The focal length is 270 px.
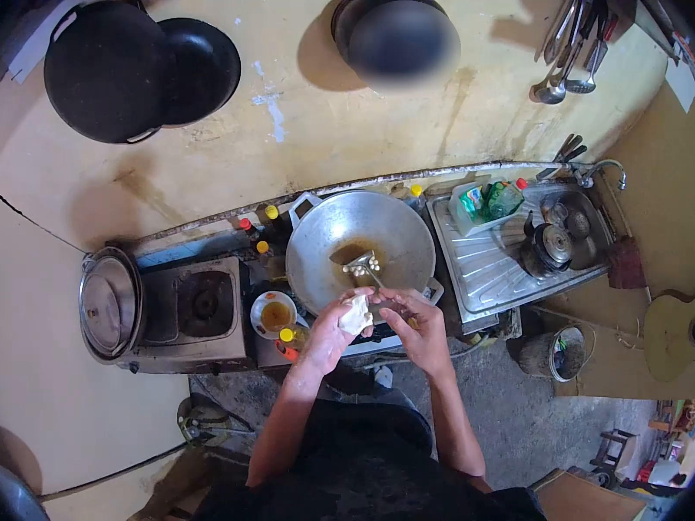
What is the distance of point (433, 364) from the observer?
0.34m

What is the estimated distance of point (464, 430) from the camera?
12.71 inches

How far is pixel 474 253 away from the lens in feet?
2.58

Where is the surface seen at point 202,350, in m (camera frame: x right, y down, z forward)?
(-0.468, 0.292, 0.736)

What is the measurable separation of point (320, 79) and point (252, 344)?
0.79 meters

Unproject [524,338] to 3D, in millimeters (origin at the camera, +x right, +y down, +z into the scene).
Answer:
(1120, 490, 1365)

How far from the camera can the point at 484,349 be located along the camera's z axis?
1383mm

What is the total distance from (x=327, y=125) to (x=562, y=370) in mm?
1821

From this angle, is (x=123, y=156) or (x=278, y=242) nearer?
(x=123, y=156)

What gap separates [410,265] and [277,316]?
0.46 metres

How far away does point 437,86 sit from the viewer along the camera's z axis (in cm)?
45.7

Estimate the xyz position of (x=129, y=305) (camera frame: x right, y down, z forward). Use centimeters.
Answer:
(-67.7, 13.8, 61.7)

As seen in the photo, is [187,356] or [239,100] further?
[187,356]

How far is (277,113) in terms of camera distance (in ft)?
1.57

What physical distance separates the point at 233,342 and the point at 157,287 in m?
0.35

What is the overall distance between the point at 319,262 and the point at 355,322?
387mm

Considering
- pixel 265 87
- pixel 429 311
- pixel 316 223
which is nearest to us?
pixel 429 311

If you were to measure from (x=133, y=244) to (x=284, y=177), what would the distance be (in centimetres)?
61.4

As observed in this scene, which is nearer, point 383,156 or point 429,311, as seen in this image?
point 429,311

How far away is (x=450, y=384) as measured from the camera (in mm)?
336

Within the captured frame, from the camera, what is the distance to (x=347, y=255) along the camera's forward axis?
2.633 ft

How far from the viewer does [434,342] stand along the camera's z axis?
343 mm

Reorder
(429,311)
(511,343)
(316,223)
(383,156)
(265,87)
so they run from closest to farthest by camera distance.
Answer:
(429,311) → (265,87) → (383,156) → (316,223) → (511,343)
